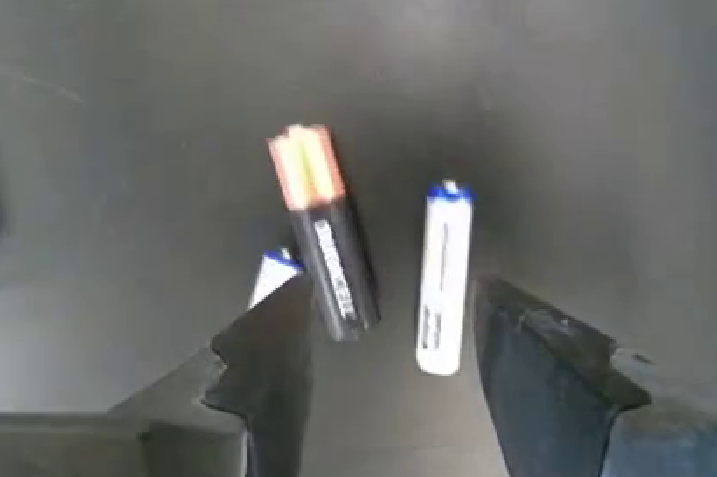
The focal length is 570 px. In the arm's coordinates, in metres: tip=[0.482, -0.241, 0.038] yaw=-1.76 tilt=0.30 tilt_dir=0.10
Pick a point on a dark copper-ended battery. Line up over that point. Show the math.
Dark copper-ended battery: at (326, 257)
Spot straight below the gripper: (389, 270)
Offset right in the image ~ -0.014 m
Offset up in the image ~ 0.004 m
Image right, in the arm's axes = (cos(yaw), sin(yaw)) = (cos(-1.76), sin(-1.76)) = (-0.188, -0.982)
Image up, in the arm's axes = (-sin(yaw), cos(yaw)) = (0.982, -0.188)
Move = offset right * image right + offset up * image up = -0.014 * (-0.188, -0.982) + 0.004 * (0.982, -0.188) = (0.007, 0.013) m
Goal = tip + move = (0.482, -0.241) + (0.007, 0.013) = (0.489, -0.228) m
Distance to move = sqrt(0.007**2 + 0.013**2) = 0.015 m
Lined up to begin with (within 0.02 m)? 0.015 < 0.02, so yes
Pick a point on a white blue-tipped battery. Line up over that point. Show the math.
White blue-tipped battery: at (445, 303)
Spot straight below the gripper: (389, 270)
Offset right in the image ~ 0.013 m
Offset up in the image ~ -0.006 m
Image right, in the arm's axes = (cos(yaw), sin(yaw)) = (cos(-1.76), sin(-1.76)) = (-0.188, -0.982)
Image up, in the arm's axes = (-sin(yaw), cos(yaw)) = (0.982, -0.188)
Move = offset right * image right + offset up * image up = 0.013 * (-0.188, -0.982) + (-0.006) * (0.982, -0.188) = (-0.008, -0.012) m
Goal = tip + move = (0.482, -0.241) + (-0.008, -0.012) = (0.474, -0.253) m
Distance to move = sqrt((-0.008)**2 + (-0.012)**2) = 0.014 m
Lined up to begin with (within 0.02 m)? 0.014 < 0.02, so yes
